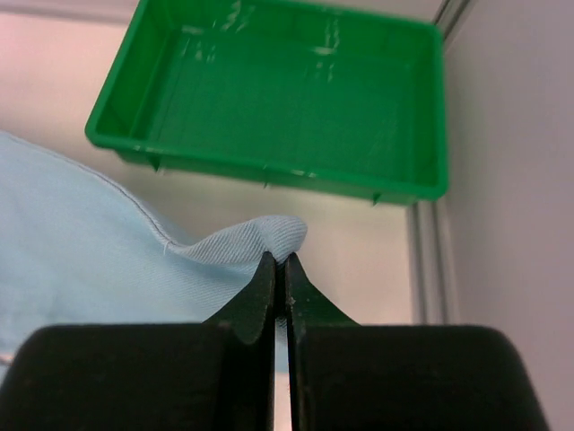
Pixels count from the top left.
In terms of distance to the camera, which is greater: the surface at column 412, row 15 or the surface at column 172, row 197?
The surface at column 412, row 15

So how far away from us is the surface at column 247, row 63 in this picture in cm?
46.7 cm

Compute the depth of the surface at column 206, row 140 in camera coordinates. Measure in cm.
41.9 cm

Identify whichever of the surface at column 572, row 294 and the surface at column 301, row 106 lies farther from the camera.
The surface at column 301, row 106

What's the z-distance of the surface at column 199, row 15 from the camera in cm?
45.8 cm

Kindly provide the distance between the surface at column 301, row 106 and the surface at column 206, row 140. Measure in cm.
12.9 cm

Not the pixel distance, the real one: how far is the surface at column 199, row 15 from the surface at column 172, row 197 in cm?
25.3 cm

